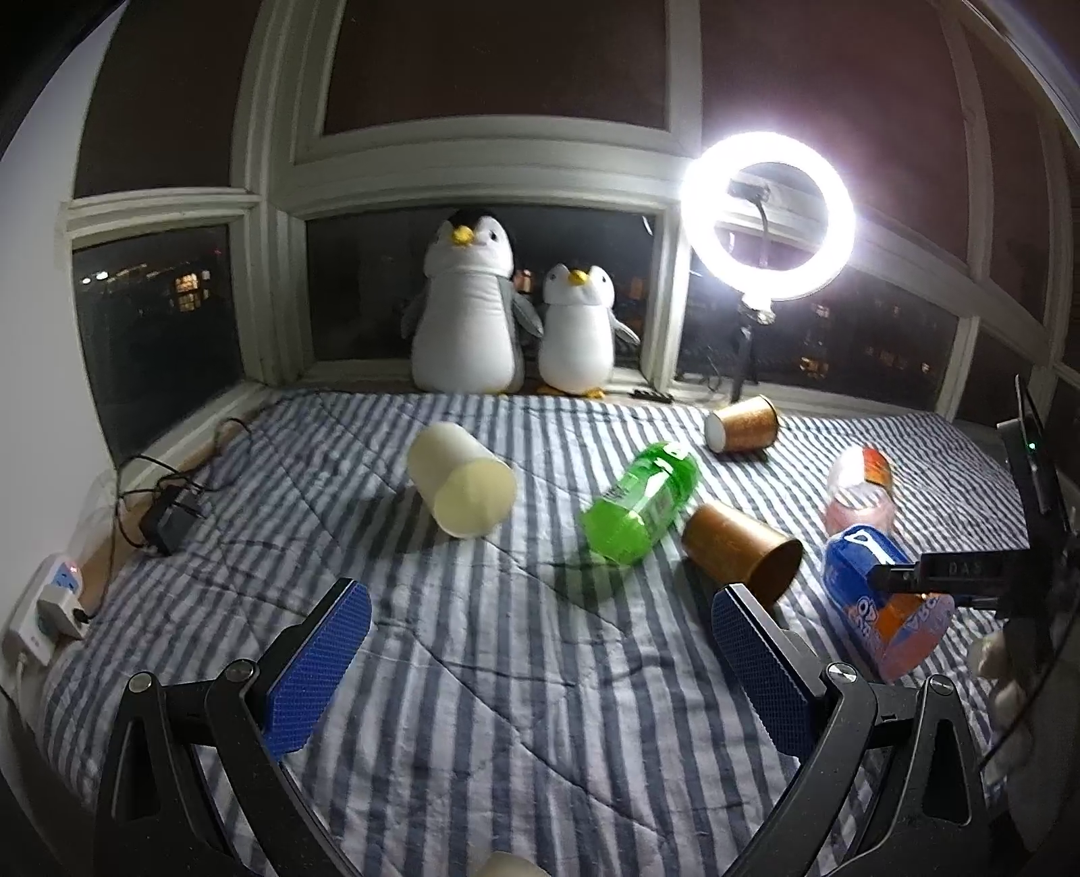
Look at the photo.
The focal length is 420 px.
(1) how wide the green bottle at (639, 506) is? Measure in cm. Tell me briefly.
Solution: Around 5.7 cm across.
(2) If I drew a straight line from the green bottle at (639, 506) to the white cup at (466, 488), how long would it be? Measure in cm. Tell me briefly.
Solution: They're about 13.8 cm apart.
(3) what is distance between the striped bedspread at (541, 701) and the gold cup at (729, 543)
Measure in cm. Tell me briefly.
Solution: Roughly 17.3 cm.
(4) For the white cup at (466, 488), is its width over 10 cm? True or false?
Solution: false
